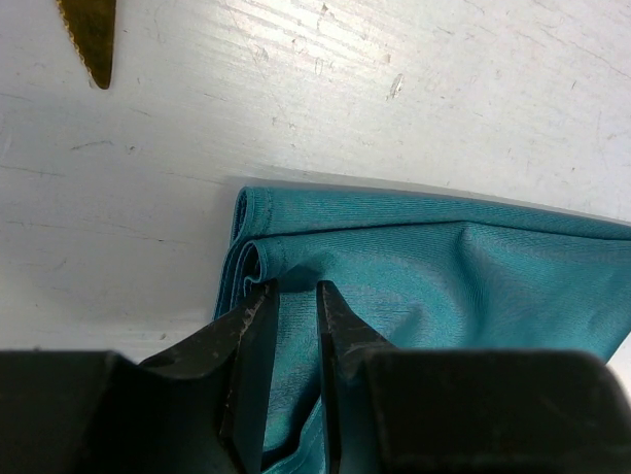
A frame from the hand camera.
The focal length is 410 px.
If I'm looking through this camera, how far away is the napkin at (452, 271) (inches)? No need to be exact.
It's 7 inches away.

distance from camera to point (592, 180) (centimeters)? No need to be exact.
I'd say 18 centimeters.

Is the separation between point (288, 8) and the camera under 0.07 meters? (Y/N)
N

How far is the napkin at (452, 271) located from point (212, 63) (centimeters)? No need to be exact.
They're about 13 centimeters apart.

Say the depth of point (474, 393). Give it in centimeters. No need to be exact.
The camera is 3 centimeters from point (474, 393).

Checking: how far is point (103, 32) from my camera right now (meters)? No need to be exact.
Its depth is about 0.10 meters.

